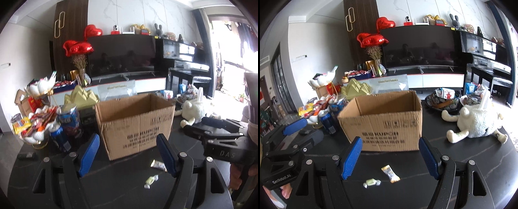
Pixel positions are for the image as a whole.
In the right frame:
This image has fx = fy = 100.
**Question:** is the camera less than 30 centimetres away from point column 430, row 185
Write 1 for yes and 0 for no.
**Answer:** 1

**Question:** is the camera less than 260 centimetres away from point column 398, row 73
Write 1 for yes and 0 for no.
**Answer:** 1

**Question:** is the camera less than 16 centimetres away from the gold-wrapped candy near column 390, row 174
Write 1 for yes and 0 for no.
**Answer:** 0

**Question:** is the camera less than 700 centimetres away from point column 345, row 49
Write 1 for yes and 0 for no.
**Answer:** 1

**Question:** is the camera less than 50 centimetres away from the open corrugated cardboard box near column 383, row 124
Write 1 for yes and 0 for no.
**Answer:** 1

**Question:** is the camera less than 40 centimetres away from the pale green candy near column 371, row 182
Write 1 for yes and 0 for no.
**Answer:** 1

